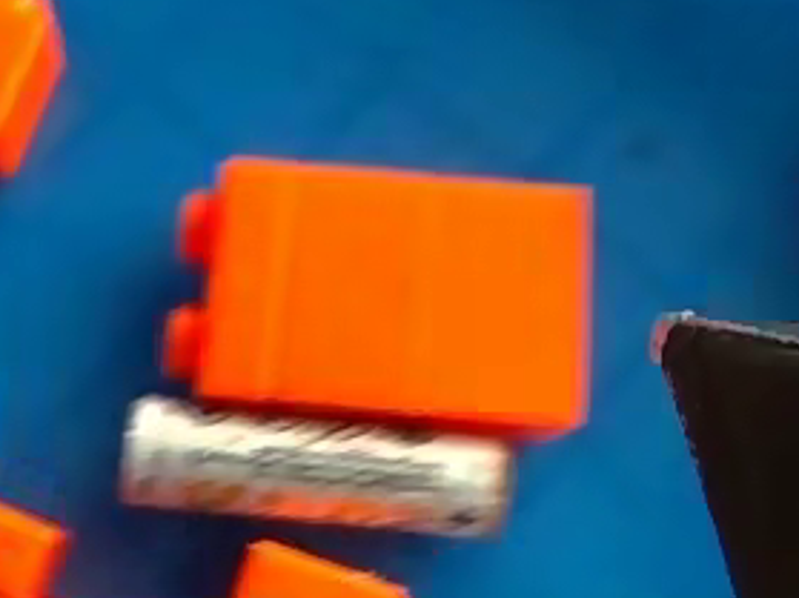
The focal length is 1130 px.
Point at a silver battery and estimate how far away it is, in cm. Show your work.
Pixel: (187, 462)
Opposite edges: (123, 449), (507, 491)
Apparent size = sqrt((507 - 123)^2 + (491 - 449)^2) = 386 px
Physical size ≈ 4.9 cm
Distance = focal length * physical size / apparent size = 1130 * 4.9 / 386 = 14.3 cm
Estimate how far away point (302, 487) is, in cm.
14.3
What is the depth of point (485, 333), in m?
0.142
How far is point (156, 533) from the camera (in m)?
0.158
